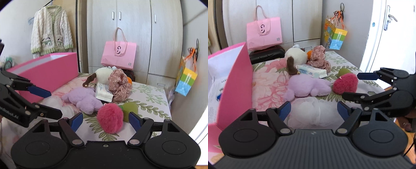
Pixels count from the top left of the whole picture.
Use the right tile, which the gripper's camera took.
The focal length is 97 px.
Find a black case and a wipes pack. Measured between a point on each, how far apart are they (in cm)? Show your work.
Black case: at (266, 55), depth ≈ 72.1 cm
Wipes pack: at (312, 71), depth ≈ 25.3 cm
Offset in the image plane ≈ 42.2 cm
Depth offset = 72.1 - 25.3 = 46.8 cm
Total distance = sqrt(offset in the image plane^2 + depth offset^2) = sqrt(42.2^2 + 46.8^2) = 63.0 cm
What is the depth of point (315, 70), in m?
0.254
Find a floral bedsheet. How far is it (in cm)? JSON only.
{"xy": [270, 83], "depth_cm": 26.1}
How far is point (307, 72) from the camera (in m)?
0.261
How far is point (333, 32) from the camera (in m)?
0.699
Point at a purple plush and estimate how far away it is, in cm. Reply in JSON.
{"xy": [308, 88], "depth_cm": 21.1}
